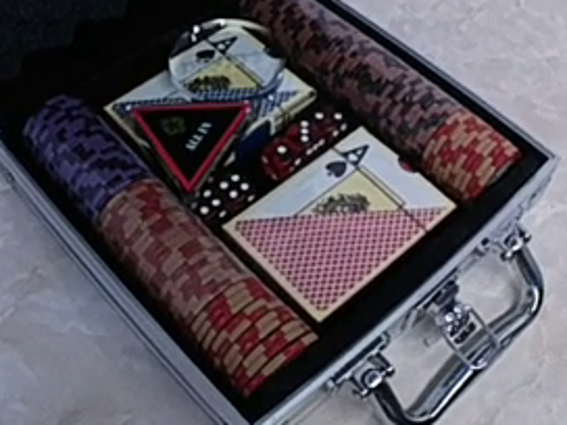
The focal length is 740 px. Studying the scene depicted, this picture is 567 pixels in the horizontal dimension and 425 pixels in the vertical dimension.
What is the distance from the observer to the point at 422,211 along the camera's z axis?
336mm

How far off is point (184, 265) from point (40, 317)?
3.30 inches

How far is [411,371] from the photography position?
0.317 metres

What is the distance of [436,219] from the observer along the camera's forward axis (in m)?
0.335

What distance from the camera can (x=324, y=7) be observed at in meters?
0.396

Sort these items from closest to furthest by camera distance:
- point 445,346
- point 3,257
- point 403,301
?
point 403,301, point 445,346, point 3,257

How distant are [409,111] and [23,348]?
0.700ft

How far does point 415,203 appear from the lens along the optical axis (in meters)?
0.339

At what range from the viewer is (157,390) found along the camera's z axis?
0.310 m

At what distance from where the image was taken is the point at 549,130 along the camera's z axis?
402 mm

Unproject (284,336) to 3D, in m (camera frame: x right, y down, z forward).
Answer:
(0.001, 0.047, 0.279)

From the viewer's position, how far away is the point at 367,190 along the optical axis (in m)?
0.342

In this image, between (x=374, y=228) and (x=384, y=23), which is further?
(x=384, y=23)

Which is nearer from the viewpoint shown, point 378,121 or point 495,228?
point 495,228

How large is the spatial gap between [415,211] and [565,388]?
10.8cm

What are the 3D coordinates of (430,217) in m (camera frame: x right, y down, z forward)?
(0.068, 0.002, 0.335)

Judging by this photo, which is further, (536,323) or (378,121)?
(378,121)

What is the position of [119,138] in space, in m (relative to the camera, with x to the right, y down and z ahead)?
(-0.079, -0.036, 0.350)

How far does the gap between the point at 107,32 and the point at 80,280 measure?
0.433 ft

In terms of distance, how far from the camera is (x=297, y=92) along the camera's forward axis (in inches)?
14.89

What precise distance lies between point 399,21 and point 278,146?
0.483 ft

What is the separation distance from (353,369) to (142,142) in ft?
0.487

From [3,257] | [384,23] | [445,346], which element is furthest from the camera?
[384,23]
